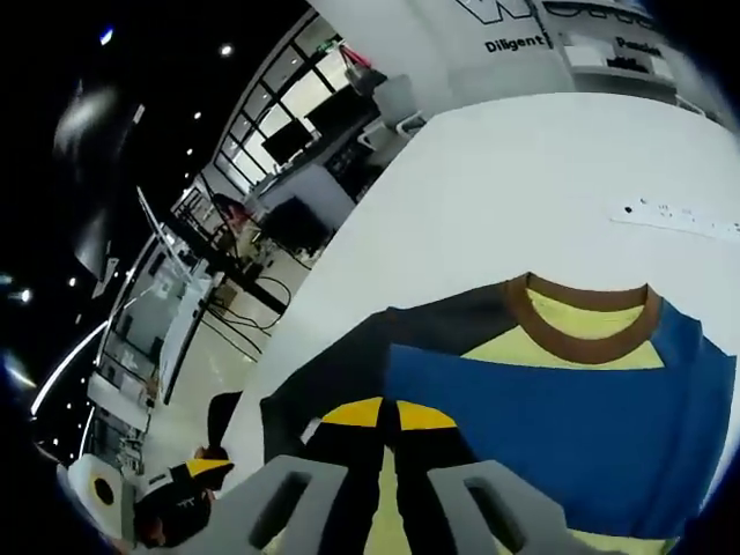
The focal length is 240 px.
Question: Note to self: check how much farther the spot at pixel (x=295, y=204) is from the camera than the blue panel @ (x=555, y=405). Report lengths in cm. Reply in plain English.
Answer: Subtracting the depth of the blue panel @ (x=555, y=405) from that of the spot at pixel (x=295, y=204) gives 193.2 cm.

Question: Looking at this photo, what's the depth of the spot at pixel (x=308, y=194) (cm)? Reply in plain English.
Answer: From where the picture was taken, the spot at pixel (x=308, y=194) is about 194.4 cm away.

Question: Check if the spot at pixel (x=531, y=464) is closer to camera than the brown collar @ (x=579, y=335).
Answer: yes

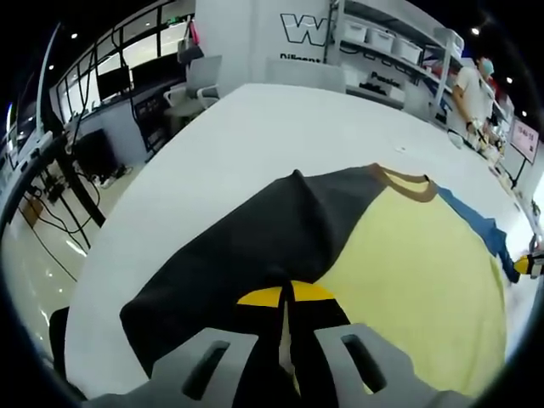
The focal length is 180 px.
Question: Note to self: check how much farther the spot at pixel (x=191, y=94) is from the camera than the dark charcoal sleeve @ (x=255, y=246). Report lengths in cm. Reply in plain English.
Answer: Subtracting the depth of the dark charcoal sleeve @ (x=255, y=246) from that of the spot at pixel (x=191, y=94) gives 137.3 cm.

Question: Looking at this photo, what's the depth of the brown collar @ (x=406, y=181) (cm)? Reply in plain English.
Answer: From where the picture was taken, the brown collar @ (x=406, y=181) is about 22.6 cm away.

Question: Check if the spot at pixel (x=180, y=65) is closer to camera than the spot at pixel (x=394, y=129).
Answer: no

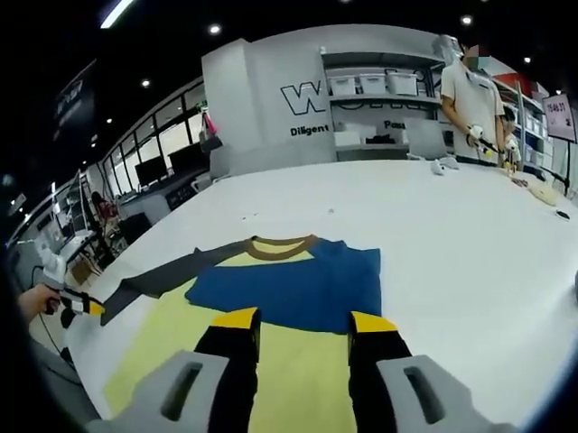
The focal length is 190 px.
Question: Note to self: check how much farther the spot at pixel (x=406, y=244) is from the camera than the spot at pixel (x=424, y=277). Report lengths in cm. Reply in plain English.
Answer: Subtracting the depth of the spot at pixel (x=424, y=277) from that of the spot at pixel (x=406, y=244) gives 7.3 cm.

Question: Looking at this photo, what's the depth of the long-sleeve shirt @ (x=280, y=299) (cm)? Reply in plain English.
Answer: From where the picture was taken, the long-sleeve shirt @ (x=280, y=299) is about 24.1 cm away.

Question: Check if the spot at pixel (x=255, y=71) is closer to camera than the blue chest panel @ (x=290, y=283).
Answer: no

